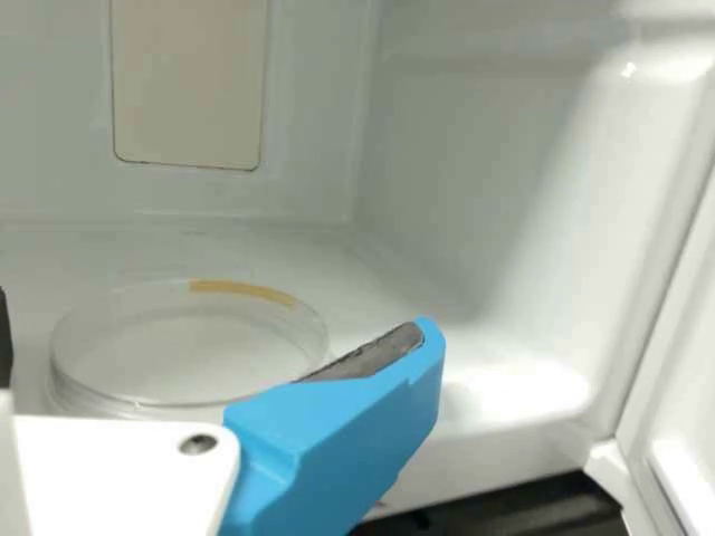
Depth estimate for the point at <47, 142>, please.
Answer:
The point at <47, 142> sits about 337 millimeters away.
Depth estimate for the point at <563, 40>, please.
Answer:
The point at <563, 40> sits about 220 millimeters away.
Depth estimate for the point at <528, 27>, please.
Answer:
The point at <528, 27> sits about 238 millimeters away.
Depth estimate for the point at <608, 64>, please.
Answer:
The point at <608, 64> sits about 199 millimeters away.
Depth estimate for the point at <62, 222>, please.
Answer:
The point at <62, 222> sits about 349 millimeters away.
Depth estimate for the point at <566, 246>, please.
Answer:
The point at <566, 246> sits about 216 millimeters away.
